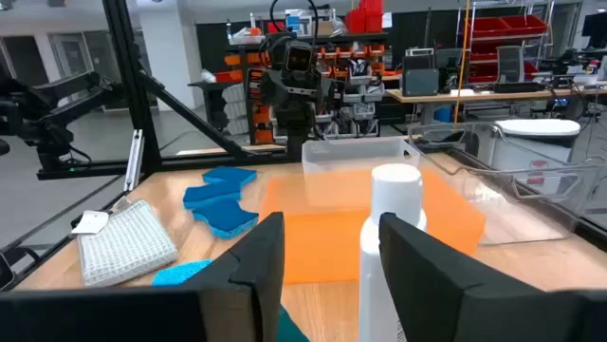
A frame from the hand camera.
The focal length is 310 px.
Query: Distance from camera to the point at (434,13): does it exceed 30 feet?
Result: No
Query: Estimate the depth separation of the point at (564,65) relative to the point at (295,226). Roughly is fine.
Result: My estimate is 9 feet.
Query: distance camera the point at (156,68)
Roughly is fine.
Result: About 14 feet from the camera.
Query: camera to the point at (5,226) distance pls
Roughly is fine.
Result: It's 7 feet away.
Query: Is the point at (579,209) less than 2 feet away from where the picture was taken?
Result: Yes
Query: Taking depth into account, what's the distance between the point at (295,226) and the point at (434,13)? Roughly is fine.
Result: Close to 13 feet.
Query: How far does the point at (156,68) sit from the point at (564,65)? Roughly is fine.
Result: My estimate is 16 feet.
